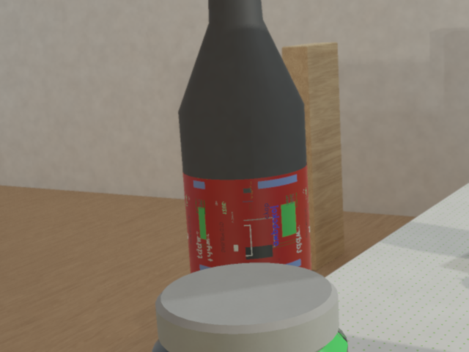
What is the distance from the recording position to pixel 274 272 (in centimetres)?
27.3

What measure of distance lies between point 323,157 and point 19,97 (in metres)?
2.553

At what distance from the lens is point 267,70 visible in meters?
0.416

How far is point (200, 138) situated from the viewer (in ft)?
1.369

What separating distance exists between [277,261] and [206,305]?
18.4 cm

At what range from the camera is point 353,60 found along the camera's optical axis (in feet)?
11.699

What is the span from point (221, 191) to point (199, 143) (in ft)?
0.098

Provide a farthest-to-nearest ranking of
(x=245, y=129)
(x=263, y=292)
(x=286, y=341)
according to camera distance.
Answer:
(x=245, y=129), (x=263, y=292), (x=286, y=341)

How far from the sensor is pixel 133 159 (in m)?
4.360

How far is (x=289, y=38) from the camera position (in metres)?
3.706

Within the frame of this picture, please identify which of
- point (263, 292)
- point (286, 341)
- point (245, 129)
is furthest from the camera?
point (245, 129)

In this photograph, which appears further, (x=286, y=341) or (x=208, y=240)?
(x=208, y=240)

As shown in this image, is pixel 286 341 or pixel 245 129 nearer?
pixel 286 341

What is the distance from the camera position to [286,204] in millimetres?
424

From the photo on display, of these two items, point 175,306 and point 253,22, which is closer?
point 175,306

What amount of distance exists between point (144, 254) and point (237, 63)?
2900mm

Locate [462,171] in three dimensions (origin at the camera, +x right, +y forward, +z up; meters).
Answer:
(1.056, 3.419, 0.022)

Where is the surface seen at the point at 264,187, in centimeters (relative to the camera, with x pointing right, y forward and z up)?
(1.7, 41.6, -0.6)

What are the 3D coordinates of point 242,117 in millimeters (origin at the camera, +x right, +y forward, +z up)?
(5, 406, 32)

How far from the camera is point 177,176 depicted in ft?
13.870

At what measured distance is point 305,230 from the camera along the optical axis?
0.442m

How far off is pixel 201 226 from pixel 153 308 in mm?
2250

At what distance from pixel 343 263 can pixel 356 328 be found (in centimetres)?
243.3
